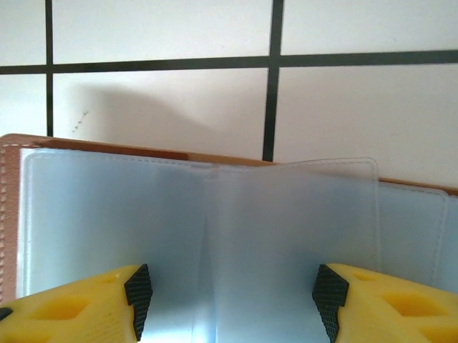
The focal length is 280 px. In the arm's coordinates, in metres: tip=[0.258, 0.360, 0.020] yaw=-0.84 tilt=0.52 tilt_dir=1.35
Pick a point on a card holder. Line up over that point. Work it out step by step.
Card holder: pixel (287, 229)
Spot straight below the gripper: (235, 278)
Gap right in the picture ≈ 0.016 m
Gap up in the picture ≈ 0.016 m
Picture right, in the arm's axes = (cos(yaw), sin(yaw)) = (cos(-0.84), sin(-0.84)) = (0.667, -0.745)
Picture up, in the arm's axes = (-sin(yaw), cos(yaw)) = (0.745, 0.667)
Move = gap right × picture right + gap up × picture up = 0.016 × (0.667, -0.745) + 0.016 × (0.745, 0.667) = (0.023, -0.001) m
Goal = tip + move = (0.258, 0.360) + (0.023, -0.001) = (0.281, 0.359) m
Distance to move = √(0.023² + (-0.001)²) = 0.023 m
Lined up before moving (within 0.02 m)? 0.023 ≥ 0.02, so no
